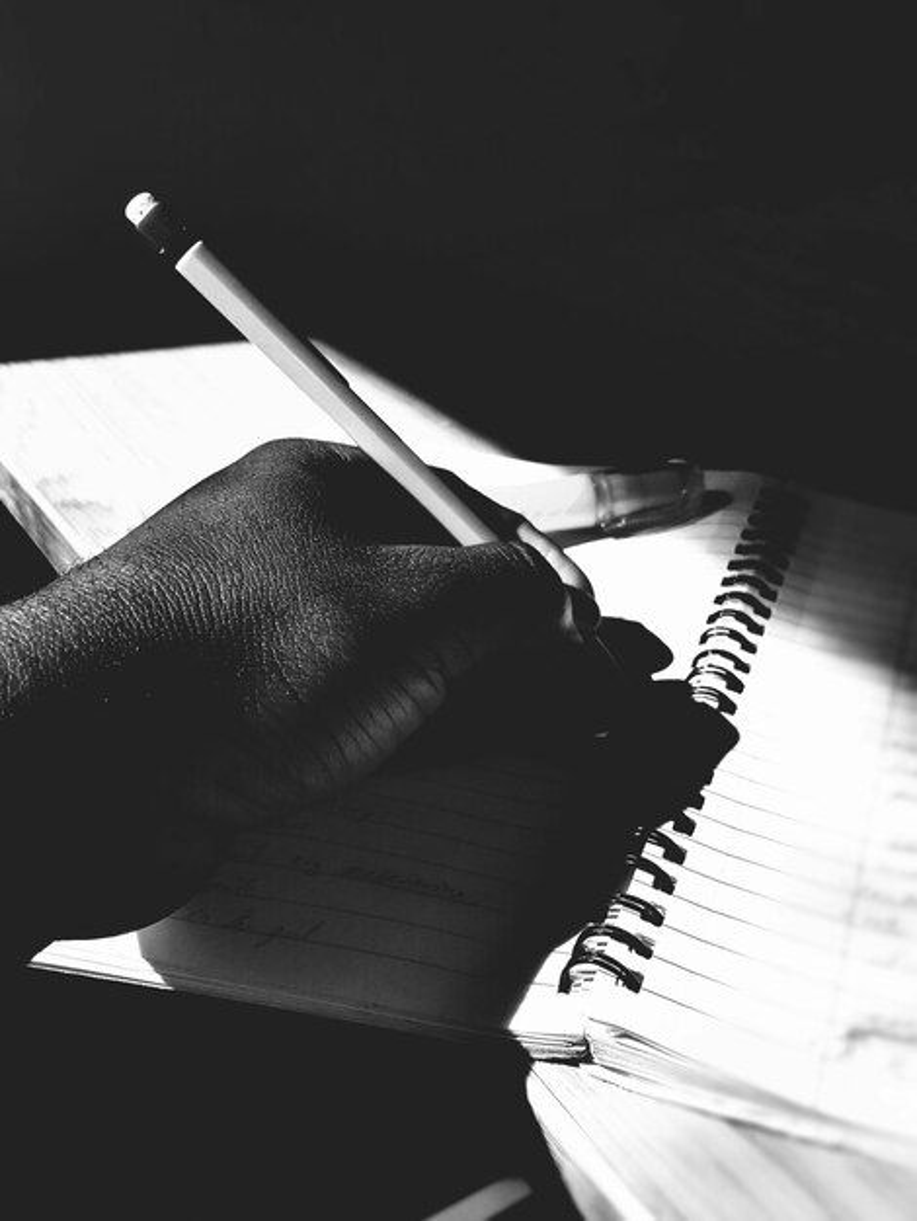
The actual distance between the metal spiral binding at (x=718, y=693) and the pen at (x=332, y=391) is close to 4 in.
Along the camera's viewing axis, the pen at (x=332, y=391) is 18 in out.
